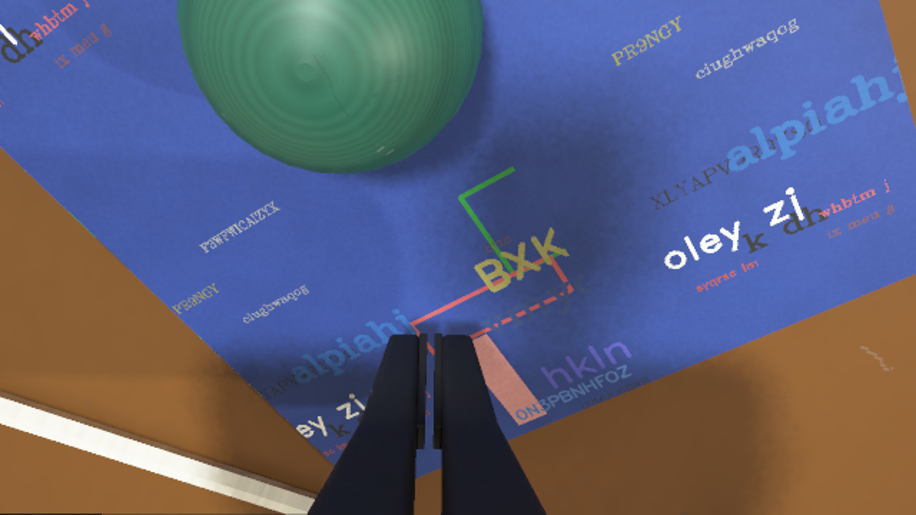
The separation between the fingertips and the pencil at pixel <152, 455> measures 9.3 cm.
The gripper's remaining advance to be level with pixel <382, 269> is 1.5 cm.
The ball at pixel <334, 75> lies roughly 6.5 cm from the fingertips.
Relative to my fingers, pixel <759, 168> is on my right.
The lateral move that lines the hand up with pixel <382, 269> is 1.0 cm left.
